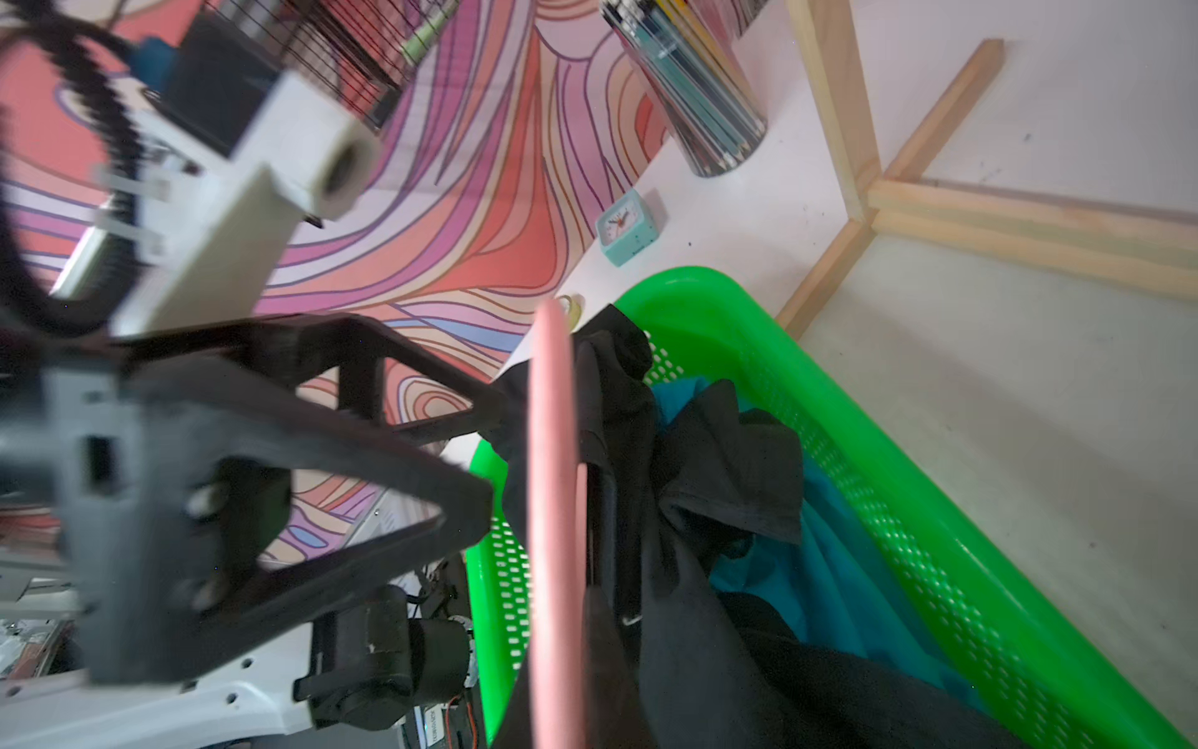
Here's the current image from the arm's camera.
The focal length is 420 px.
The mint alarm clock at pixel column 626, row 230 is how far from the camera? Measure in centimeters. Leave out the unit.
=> 47.0
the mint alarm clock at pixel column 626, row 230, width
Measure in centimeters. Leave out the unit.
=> 6.5
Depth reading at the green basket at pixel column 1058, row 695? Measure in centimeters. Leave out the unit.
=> 13.4
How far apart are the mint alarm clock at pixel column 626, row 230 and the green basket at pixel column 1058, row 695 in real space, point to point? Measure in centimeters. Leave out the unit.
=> 42.9
